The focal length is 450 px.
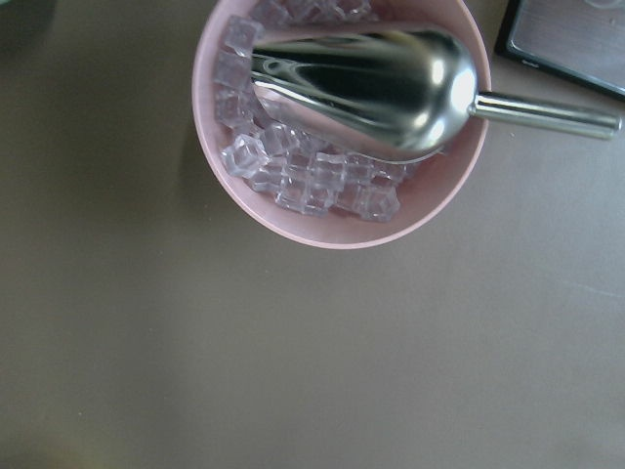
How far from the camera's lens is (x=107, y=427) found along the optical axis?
391 millimetres

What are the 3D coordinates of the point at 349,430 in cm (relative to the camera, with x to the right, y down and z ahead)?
(3.4, 19.1, 43.8)

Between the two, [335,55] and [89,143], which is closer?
[335,55]

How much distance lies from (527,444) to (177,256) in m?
0.415

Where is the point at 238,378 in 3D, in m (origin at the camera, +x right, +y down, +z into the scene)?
(-0.068, 0.132, 0.408)

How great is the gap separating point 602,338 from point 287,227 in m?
0.381

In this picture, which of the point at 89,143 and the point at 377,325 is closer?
the point at 89,143

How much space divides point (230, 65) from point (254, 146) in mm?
55

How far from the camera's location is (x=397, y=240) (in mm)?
419

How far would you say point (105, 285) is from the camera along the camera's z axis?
373 millimetres

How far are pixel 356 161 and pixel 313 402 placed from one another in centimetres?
23.4

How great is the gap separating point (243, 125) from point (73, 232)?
167 mm

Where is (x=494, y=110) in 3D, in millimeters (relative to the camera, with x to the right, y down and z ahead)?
(119, -80, 296)

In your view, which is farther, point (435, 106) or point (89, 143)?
point (89, 143)

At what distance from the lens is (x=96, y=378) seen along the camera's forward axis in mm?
383

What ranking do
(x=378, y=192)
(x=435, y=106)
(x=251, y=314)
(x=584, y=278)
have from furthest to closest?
(x=584, y=278), (x=251, y=314), (x=378, y=192), (x=435, y=106)

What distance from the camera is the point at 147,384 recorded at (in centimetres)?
39.2

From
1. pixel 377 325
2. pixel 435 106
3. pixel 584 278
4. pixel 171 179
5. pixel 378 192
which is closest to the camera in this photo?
pixel 435 106

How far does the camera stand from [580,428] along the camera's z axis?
49.5cm

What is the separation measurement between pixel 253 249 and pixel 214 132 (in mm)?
124

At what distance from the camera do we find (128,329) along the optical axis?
0.382 meters

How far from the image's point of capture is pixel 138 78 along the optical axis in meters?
0.354

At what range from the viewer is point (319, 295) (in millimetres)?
412
